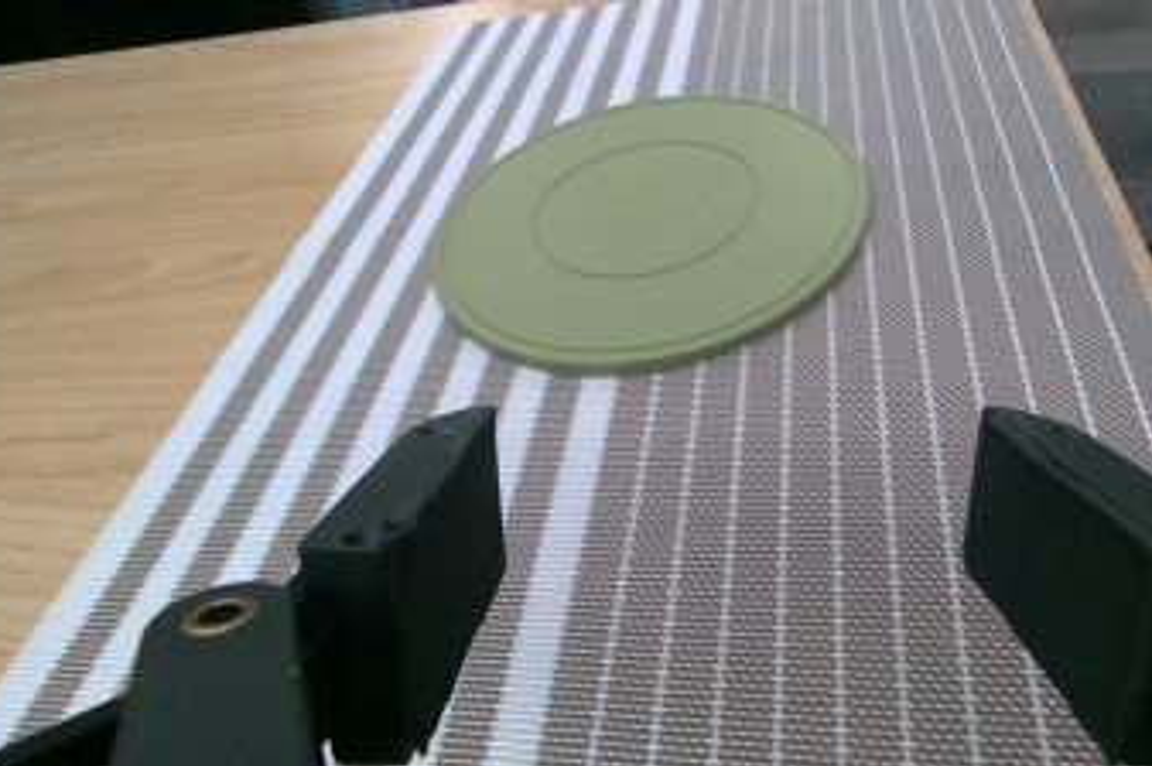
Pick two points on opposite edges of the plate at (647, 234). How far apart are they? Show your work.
Actual span: about 15.5 cm
Edges: (439, 235), (859, 235)
Span in the image = 859 - 439 = 420 px
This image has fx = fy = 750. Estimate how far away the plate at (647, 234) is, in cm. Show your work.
Depth = focal length * actual span / span in the image = 750 * 15.5 / 420 = 27.7 cm
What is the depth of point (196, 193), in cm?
35.2
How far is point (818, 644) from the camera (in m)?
0.16
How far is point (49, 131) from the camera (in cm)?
43.7
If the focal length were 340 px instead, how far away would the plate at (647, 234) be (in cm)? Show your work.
Depth = focal length * actual span / span in the image = 340 * 15.5 / 420 = 12.5 cm
